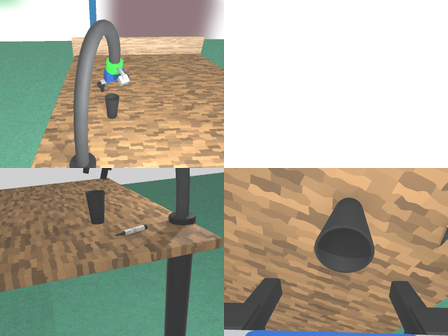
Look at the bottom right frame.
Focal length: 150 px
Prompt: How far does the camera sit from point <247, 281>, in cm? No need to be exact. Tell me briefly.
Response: Close to 40 cm.

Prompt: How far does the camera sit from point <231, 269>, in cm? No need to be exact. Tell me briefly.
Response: Close to 38 cm.

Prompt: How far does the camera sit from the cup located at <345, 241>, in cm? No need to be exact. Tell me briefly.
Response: Close to 22 cm.

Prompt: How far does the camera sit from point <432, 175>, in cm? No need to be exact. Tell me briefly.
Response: Close to 20 cm.

